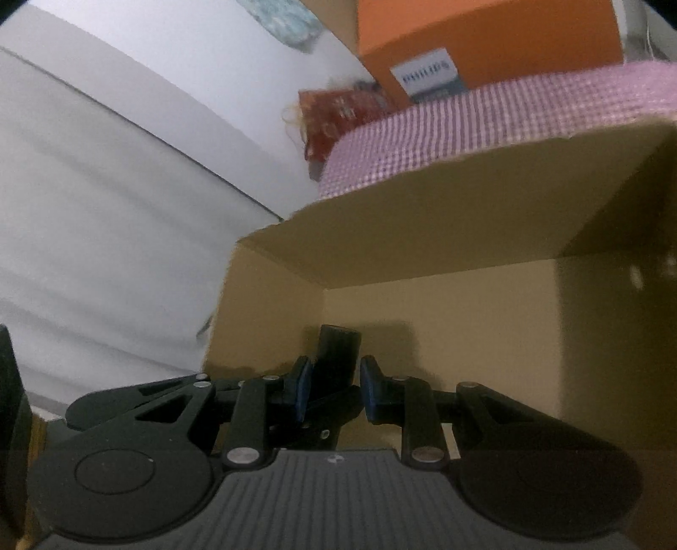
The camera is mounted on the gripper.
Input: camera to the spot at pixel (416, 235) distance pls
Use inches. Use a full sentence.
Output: The camera is separated from the spot at pixel (416, 235) by 7.3 inches.
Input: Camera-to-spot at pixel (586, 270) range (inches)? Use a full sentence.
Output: Along the camera's viewing axis, the spot at pixel (586, 270) is 6.2 inches out.
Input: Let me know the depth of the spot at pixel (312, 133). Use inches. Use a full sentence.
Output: The photo places the spot at pixel (312, 133) at a depth of 33.2 inches.
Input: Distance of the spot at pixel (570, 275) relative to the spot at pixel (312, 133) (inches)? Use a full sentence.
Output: From the spot at pixel (312, 133) to the spot at pixel (570, 275) it is 33.0 inches.
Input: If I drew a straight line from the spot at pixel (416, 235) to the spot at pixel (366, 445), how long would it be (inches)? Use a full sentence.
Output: In the real scene, the spot at pixel (416, 235) and the spot at pixel (366, 445) are separated by 6.2 inches, point to point.
